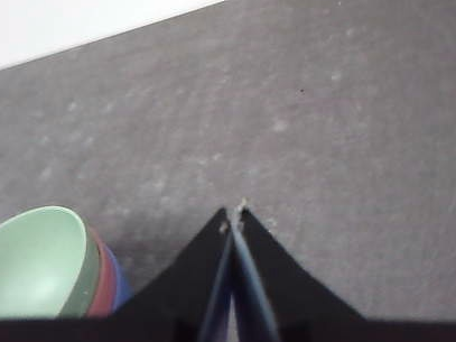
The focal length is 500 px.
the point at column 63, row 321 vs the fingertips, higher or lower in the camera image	lower
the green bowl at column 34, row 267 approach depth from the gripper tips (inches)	9
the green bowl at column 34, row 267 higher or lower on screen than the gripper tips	lower
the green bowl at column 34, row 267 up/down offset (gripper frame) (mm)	196 down
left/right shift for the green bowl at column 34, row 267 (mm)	167 left
